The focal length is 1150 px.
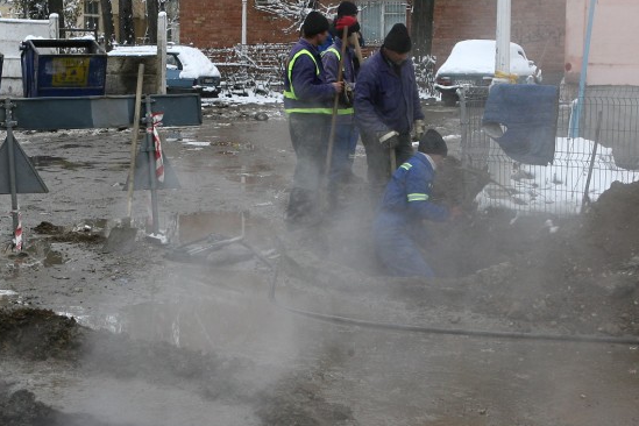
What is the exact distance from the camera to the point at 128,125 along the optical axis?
1044 cm

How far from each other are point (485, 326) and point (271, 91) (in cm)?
2744

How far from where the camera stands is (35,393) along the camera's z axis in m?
6.05

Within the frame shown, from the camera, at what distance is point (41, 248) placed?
9864 millimetres

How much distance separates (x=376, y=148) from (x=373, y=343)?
134 inches

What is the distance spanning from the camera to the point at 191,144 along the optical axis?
62.4 feet

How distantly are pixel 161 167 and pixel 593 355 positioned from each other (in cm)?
459

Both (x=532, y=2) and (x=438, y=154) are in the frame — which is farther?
(x=532, y=2)

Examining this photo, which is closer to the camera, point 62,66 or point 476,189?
point 476,189

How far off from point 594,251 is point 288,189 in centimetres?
562

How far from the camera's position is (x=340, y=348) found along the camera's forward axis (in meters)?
7.15

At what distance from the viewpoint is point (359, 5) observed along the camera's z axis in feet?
130

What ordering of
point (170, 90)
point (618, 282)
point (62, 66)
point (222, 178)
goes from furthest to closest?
point (170, 90)
point (62, 66)
point (222, 178)
point (618, 282)

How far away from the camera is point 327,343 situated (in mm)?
7244

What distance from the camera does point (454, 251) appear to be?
9675mm

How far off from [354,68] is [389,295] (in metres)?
3.71

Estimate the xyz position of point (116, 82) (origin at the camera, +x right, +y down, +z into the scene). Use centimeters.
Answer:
(-430, -278, 2438)

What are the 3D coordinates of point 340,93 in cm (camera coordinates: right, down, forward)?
(19, -109, 1054)

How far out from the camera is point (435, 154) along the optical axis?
28.9 ft

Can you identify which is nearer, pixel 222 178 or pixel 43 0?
pixel 222 178

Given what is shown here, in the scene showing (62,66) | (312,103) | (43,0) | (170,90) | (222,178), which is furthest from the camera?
(43,0)

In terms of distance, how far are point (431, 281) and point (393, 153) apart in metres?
2.08

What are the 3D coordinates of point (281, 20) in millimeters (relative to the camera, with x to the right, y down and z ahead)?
(-1349, -6745, 40431)
